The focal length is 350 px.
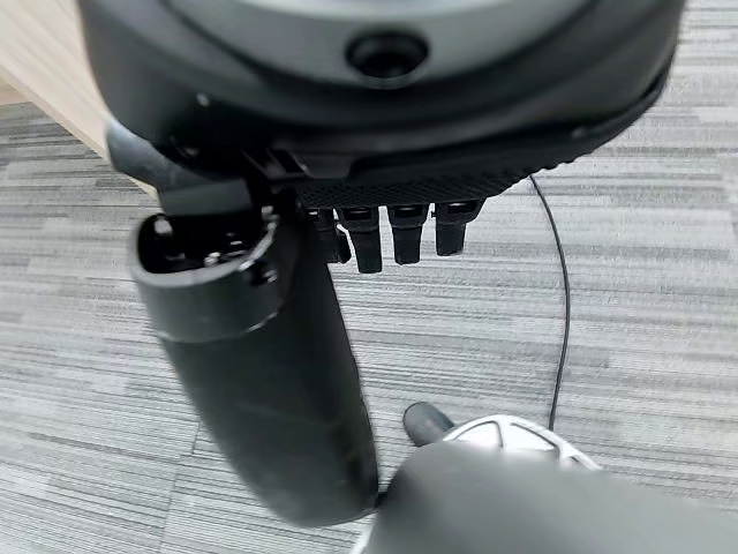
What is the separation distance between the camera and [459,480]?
0.090 meters

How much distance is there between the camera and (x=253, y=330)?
0.066 metres

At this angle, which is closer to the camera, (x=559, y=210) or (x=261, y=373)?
(x=261, y=373)

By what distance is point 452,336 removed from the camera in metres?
0.629

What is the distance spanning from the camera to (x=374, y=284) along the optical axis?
689mm

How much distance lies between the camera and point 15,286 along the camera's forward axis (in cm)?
89.7

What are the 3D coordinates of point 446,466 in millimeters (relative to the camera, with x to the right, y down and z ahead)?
(21, 49, 96)

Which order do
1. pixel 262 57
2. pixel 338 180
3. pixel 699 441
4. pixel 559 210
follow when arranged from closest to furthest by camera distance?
pixel 262 57 < pixel 338 180 < pixel 699 441 < pixel 559 210

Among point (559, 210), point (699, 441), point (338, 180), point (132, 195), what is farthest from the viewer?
point (132, 195)

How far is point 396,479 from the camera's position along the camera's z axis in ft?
0.346

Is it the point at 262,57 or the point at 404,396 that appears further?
the point at 404,396

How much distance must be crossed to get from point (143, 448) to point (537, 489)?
0.816 m

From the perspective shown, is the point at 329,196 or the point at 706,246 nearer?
the point at 329,196

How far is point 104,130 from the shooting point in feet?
1.823

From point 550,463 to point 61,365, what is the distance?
1.028m

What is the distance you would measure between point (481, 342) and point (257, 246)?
0.604 m

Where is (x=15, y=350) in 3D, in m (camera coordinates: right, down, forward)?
(-0.853, 0.148, 0.834)

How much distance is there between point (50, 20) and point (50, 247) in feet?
2.073

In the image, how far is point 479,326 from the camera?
2.051 feet

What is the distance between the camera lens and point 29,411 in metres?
0.774

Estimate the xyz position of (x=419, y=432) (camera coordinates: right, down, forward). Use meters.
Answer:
(0.079, 0.227, 0.553)

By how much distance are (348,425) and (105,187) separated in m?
1.123

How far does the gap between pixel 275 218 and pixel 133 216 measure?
0.999 meters
